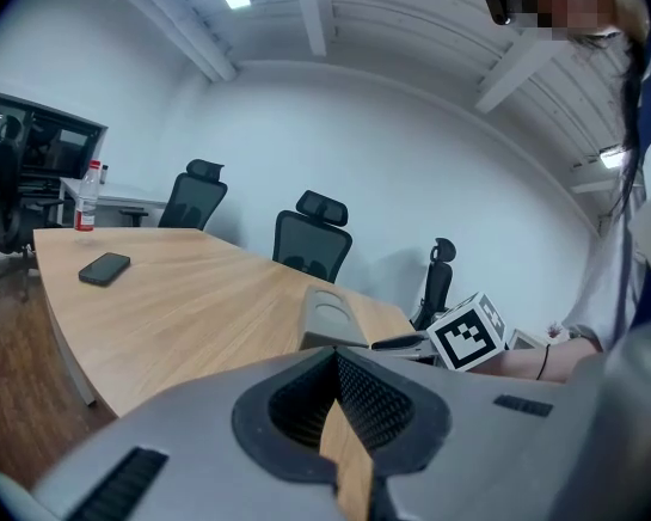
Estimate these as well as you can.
If you stretched a string from the spot at pixel (379,312) straight to the spot at pixel (275,121), how long would it be (inches)? Answer in a sentence.
Answer: I'd say 76.3 inches.
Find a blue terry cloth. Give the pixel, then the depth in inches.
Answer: I can't tell, because I don't see any blue terry cloth.
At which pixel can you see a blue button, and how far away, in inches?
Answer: I can't find the blue button in this picture.
Locate any box and estimate the distance from the camera (inches).
Answer: (331,317), 14.4 inches
is the spot at pixel (238,360) further away than 4.4 inches from cam
Answer: Yes
